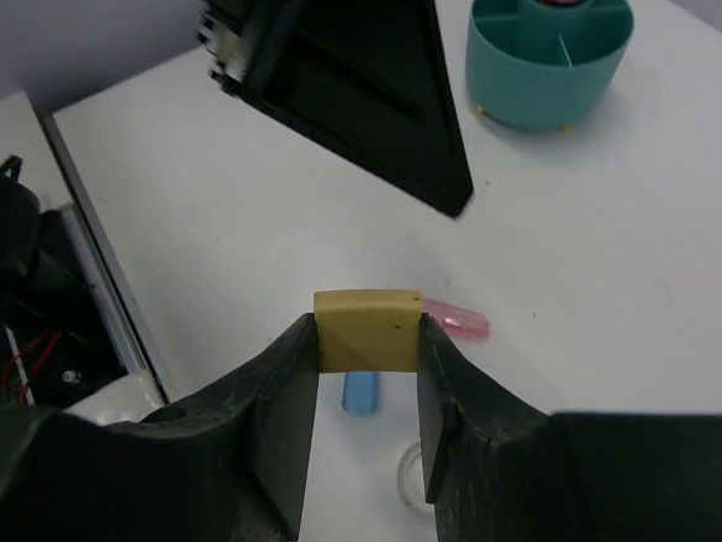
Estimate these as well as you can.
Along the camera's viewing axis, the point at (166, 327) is 43.1 centimetres out.
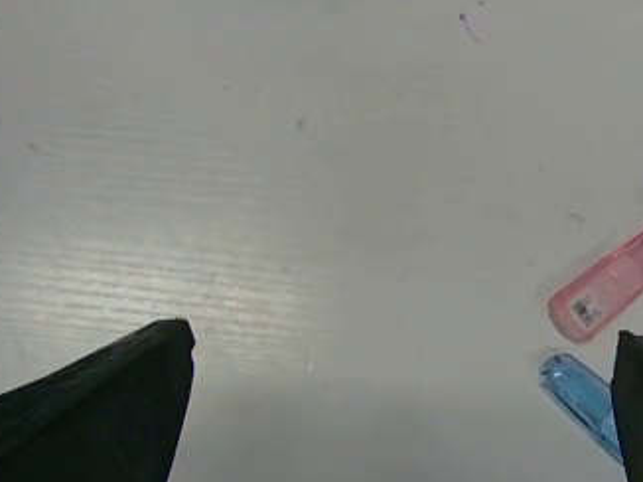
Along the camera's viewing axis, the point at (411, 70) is 37.9 centimetres out.
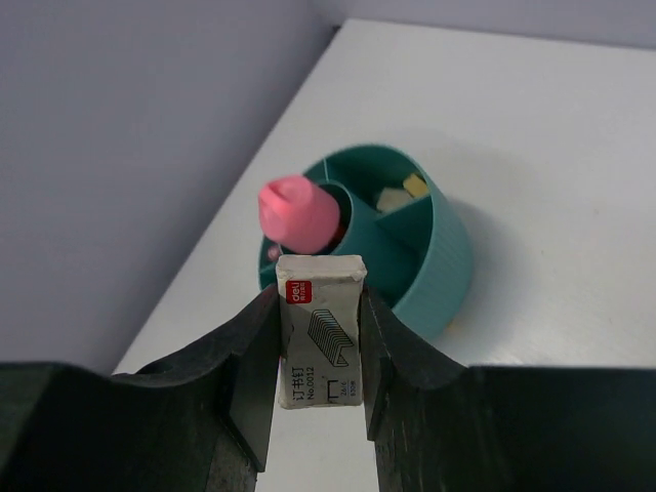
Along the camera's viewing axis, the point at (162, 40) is 47.0 centimetres out.
